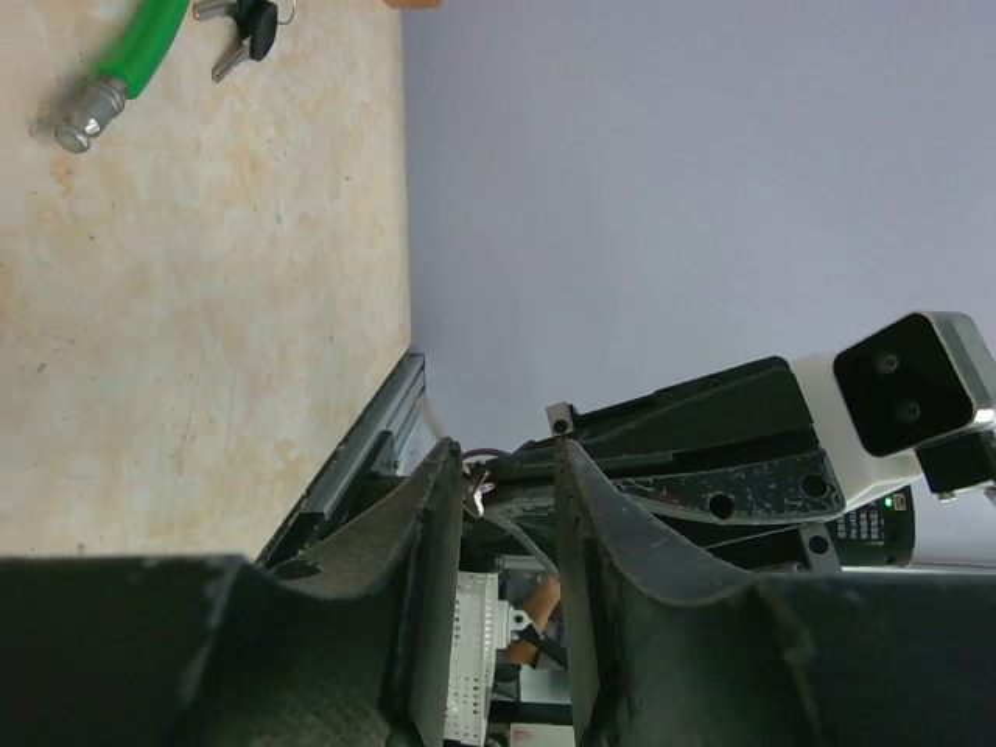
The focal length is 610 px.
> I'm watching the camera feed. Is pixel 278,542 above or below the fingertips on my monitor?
below
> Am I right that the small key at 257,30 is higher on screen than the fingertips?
yes
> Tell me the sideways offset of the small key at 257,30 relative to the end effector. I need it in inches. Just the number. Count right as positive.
-5
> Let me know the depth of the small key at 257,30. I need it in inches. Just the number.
12
